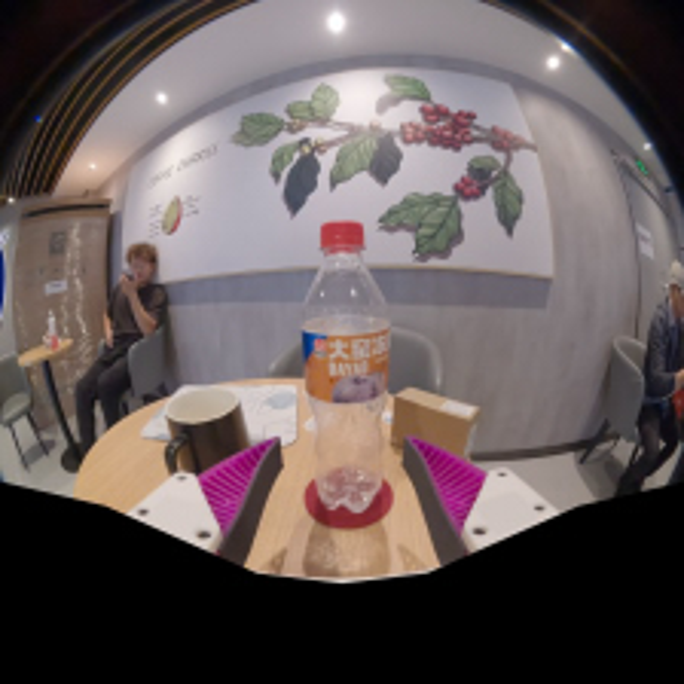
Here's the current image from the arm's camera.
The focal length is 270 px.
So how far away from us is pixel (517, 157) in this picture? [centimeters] 82.6
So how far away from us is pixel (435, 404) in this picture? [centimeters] 28.8
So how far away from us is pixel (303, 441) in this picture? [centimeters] 34.3
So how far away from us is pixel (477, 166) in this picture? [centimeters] 90.8
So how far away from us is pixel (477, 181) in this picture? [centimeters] 93.3
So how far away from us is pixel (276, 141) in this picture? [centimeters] 109.3
